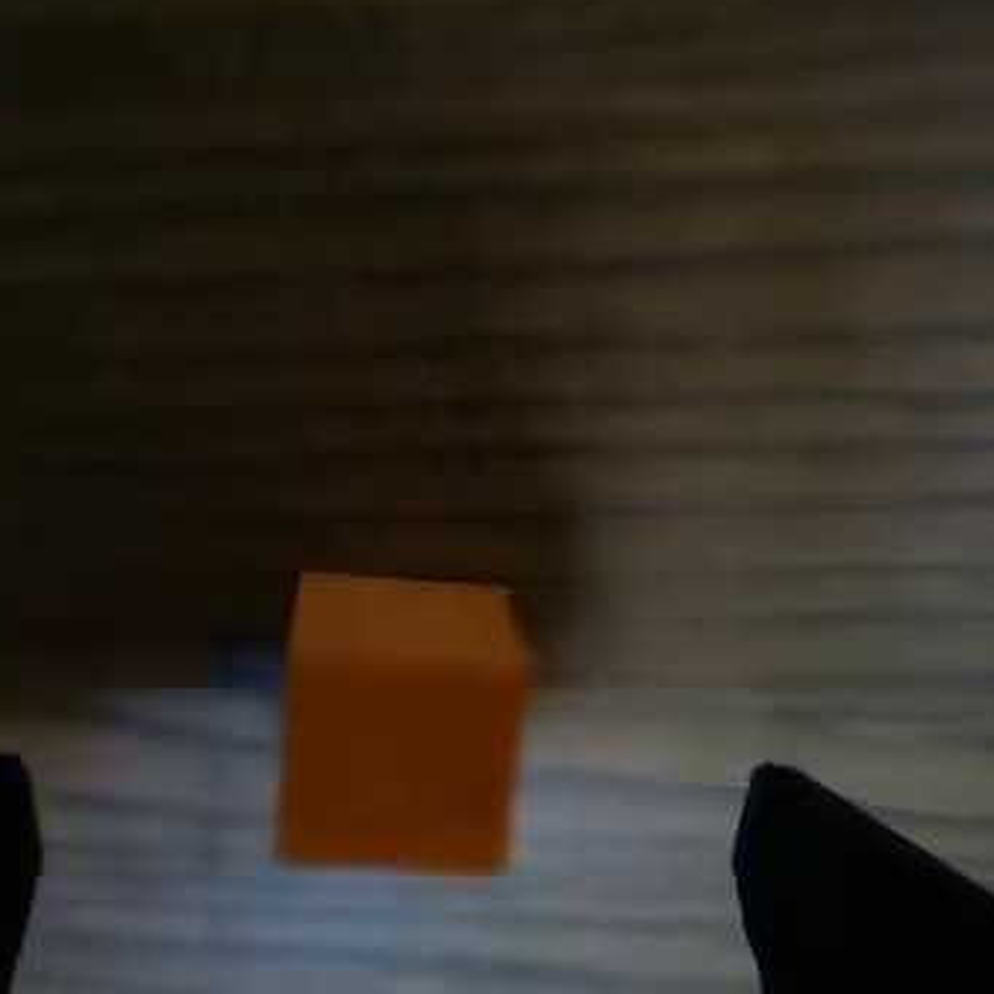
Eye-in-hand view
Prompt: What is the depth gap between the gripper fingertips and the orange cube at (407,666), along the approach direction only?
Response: 1.1 centimeters forward.

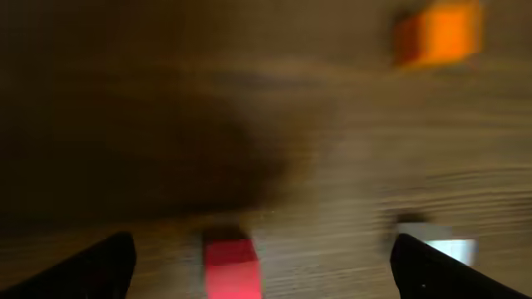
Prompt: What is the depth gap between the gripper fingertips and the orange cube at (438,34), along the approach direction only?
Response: 8.8 centimeters forward.

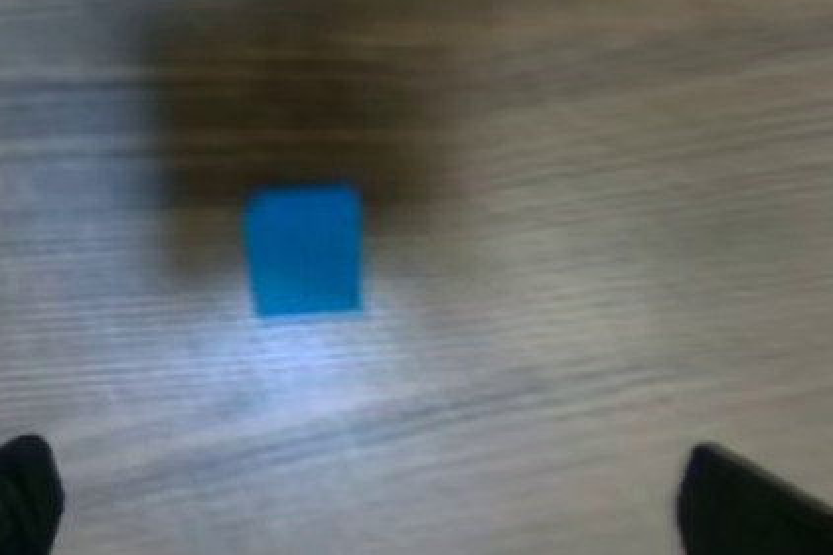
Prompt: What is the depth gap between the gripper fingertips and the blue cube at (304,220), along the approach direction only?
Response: 5.4 centimeters forward.

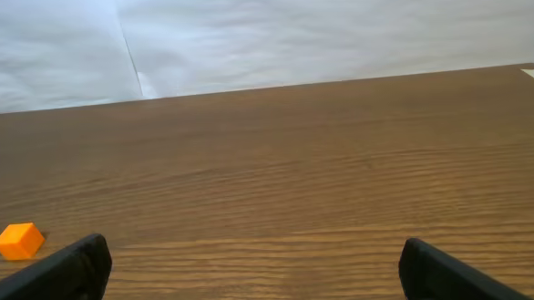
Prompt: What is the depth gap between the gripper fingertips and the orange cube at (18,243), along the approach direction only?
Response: 14.5 centimeters forward.

